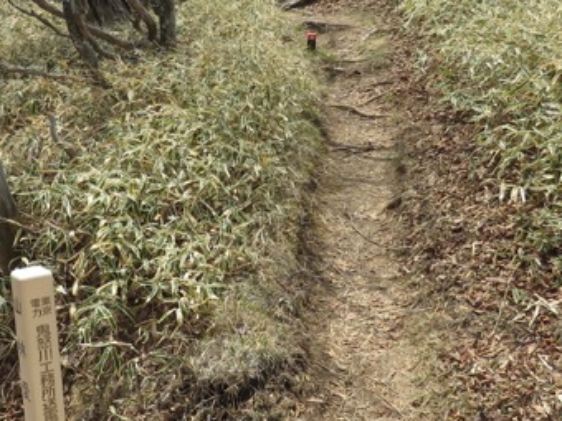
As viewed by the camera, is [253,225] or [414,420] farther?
[253,225]

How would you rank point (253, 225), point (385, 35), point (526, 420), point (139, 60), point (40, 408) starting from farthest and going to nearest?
point (385, 35), point (139, 60), point (253, 225), point (526, 420), point (40, 408)

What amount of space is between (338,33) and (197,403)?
27.3ft

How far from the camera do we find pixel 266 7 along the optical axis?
11.9 m

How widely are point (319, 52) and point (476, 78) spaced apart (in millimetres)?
3652

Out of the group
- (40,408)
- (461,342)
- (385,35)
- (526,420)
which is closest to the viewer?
(40,408)

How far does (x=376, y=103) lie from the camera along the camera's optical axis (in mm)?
8532

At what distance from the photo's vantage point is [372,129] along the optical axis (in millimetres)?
7962

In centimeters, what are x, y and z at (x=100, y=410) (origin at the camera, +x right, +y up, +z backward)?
(-113, -125, -419)

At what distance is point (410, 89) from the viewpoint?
27.2ft

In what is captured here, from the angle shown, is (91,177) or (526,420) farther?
(91,177)

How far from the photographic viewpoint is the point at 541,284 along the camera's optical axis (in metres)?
4.70

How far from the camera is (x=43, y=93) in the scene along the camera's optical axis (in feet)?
23.8

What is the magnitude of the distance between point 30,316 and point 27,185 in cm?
270

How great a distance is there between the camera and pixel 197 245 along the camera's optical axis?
197 inches

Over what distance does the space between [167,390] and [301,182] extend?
276 centimetres

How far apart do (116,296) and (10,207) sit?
99 centimetres

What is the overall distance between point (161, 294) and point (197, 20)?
630cm

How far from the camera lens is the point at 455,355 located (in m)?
4.54

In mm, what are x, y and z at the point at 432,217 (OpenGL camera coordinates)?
(1153, -51, -5903)

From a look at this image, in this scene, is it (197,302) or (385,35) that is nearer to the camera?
(197,302)

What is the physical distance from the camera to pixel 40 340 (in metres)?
3.05

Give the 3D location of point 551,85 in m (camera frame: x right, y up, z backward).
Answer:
(2.10, 1.01, -6.13)
